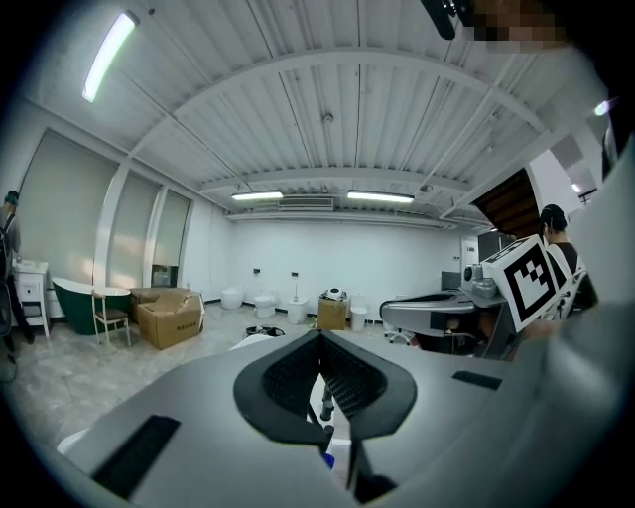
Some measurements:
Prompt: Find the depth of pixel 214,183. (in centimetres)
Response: About 279.9 centimetres.

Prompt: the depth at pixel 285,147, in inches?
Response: About 77.0 inches.

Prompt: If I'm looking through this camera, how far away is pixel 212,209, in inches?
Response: About 143.5 inches.

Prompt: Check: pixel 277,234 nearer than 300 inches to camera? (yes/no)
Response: Yes.

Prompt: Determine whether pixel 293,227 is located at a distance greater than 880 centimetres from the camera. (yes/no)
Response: No.

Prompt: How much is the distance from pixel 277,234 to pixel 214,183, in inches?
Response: About 81.5 inches.

